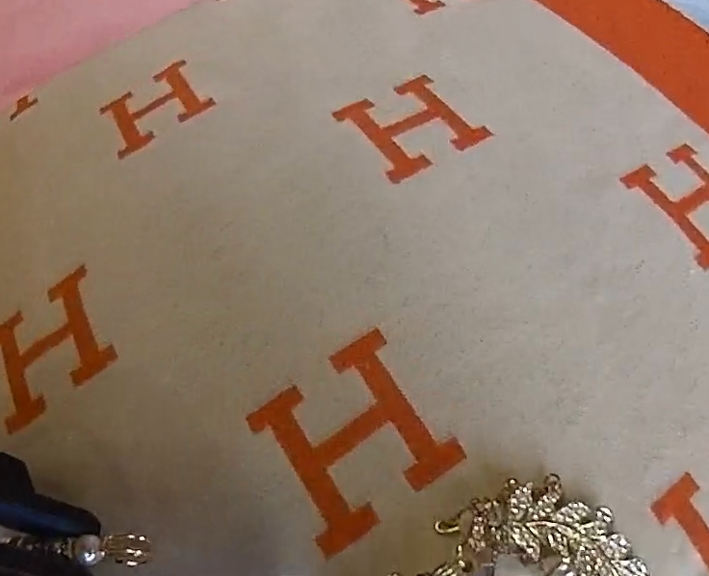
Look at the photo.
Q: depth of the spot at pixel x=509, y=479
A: 139 mm.
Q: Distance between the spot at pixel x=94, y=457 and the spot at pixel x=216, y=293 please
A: 62 mm.
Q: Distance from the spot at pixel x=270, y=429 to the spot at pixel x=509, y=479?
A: 65 mm.
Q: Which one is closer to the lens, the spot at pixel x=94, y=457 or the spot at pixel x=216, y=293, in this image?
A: The spot at pixel x=94, y=457.
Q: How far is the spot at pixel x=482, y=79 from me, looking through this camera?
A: 229 mm.
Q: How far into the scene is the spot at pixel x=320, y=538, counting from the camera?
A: 136 mm.
